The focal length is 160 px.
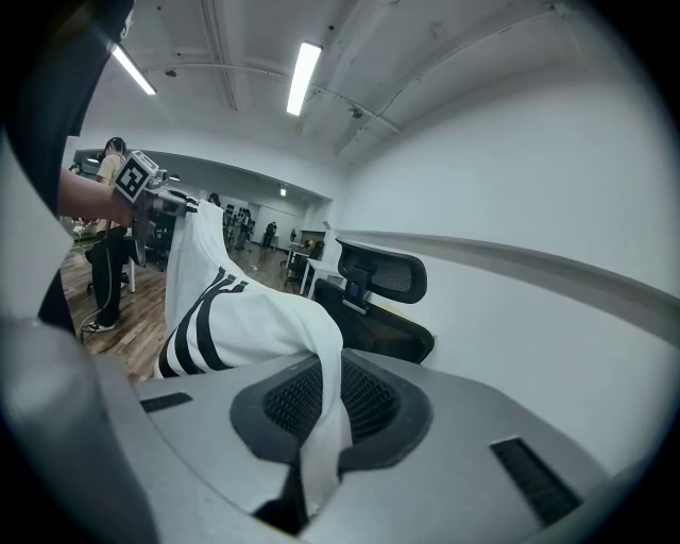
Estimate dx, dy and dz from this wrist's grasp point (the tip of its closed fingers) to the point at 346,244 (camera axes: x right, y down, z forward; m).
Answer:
(0.032, -0.147, 0.451)

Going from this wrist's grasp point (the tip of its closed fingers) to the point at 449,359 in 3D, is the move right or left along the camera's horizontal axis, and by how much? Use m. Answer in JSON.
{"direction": "right", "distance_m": 0.819}

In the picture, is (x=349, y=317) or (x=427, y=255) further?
(x=427, y=255)

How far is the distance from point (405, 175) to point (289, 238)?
15.840 ft

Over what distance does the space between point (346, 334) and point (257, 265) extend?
4.442 meters

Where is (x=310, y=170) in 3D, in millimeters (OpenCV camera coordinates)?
(-644, -2249, 3207)

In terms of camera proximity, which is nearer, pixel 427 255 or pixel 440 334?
pixel 440 334

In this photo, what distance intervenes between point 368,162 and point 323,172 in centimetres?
111.8

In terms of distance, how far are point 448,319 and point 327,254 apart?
2.879 meters

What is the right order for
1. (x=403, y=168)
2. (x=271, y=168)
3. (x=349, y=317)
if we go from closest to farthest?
1. (x=349, y=317)
2. (x=403, y=168)
3. (x=271, y=168)

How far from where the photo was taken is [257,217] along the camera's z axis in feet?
17.118

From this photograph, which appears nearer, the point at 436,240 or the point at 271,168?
the point at 436,240

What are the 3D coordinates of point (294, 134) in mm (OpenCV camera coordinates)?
(-996, -3049, 2868)

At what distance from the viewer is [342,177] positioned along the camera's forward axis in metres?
3.446

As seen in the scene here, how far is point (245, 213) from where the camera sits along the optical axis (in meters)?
5.005

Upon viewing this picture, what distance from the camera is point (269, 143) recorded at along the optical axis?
277.4cm

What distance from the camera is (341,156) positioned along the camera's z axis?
3.208 m

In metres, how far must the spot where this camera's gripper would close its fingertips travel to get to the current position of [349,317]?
0.483

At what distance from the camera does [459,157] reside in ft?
3.332

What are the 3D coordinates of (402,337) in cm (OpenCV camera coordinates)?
(19.6, 20.7, 46.8)

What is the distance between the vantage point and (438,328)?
3.706 feet

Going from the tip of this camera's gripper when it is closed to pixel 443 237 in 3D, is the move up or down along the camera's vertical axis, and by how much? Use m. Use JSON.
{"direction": "up", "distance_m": 0.323}

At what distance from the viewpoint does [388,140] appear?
2130 millimetres

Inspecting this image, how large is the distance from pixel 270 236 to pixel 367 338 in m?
5.565

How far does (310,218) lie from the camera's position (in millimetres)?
5389

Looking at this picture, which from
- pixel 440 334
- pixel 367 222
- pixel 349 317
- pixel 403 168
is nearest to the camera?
pixel 349 317

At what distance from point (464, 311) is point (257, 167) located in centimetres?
407.0
